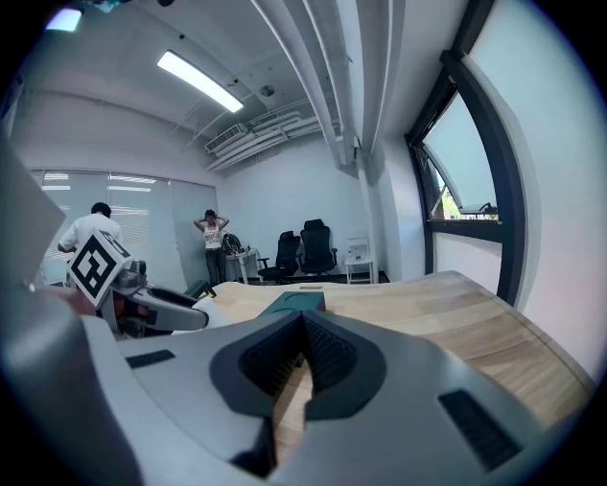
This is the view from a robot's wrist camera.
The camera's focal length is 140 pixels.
Q1. What distance separates point column 214, row 140 from point column 325, row 119? In feet, please. No need to be exact. Say it as you would aloud.
A1. seven feet

Q2. From where this photo was taken, how far away is point column 259, row 228? In feet, please. No need to be exact. Say it as you would aloud.
A2. ten feet

Q3. How much extra depth does point column 312, row 151 have over point column 418, row 169? In feet, please. No need to be exact. Say it as you would aloud.
A3. five feet

Q4. Work out how far point column 214, row 140 is from the camera's viewpoint. In feet, please. No need to be exact. Say it as you would aloud.
A4. seven feet

Q5. Compute the depth of point column 325, row 119 in camera coordinates. In feet, please. No need to be exact. Say it as you would aloud.
A5. four feet

Q6. Estimate the distance between the camera and point column 401, row 197. In feet, please. No need to be exact. Say it as you would aloud.
A6. four feet

Q7. Estimate depth: point column 272, row 176. In feet, please. No need to be exact. Say it as you would aloud.
A7. nine feet

